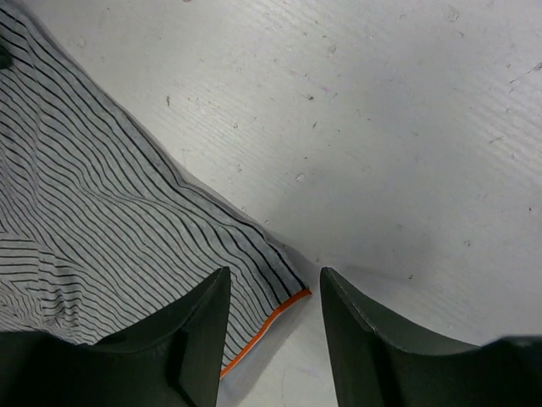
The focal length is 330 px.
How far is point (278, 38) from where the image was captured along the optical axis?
13.8 centimetres

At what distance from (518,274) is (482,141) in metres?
0.057

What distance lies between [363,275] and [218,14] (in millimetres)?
134

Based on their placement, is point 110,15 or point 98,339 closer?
point 110,15

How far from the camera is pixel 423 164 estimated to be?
13.3 centimetres

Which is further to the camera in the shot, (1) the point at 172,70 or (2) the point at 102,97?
(2) the point at 102,97

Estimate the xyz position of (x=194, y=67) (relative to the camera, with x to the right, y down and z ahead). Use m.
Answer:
(-0.039, -0.066, 0.156)

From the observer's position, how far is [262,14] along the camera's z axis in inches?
5.41

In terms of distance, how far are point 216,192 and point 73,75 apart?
10.6 centimetres

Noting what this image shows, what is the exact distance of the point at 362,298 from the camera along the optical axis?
0.335 ft

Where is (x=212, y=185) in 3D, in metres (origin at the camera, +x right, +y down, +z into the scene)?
(-0.034, -0.012, 0.173)

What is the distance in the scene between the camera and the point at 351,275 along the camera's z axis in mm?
161

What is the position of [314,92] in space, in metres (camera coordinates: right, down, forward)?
(0.015, -0.049, 0.139)

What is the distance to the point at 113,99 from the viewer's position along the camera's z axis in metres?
0.179

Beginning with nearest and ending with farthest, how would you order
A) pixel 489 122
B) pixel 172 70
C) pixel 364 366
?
pixel 364 366
pixel 489 122
pixel 172 70

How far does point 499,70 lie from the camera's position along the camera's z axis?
11.4cm

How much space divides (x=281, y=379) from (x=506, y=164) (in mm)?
166

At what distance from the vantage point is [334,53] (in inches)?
5.18

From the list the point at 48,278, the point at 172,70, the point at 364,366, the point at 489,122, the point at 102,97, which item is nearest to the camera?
the point at 364,366

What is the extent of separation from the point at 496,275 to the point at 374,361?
0.098 m

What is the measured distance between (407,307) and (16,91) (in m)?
0.259

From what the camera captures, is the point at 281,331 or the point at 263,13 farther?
the point at 281,331

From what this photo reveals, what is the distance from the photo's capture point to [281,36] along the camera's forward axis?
0.137 m
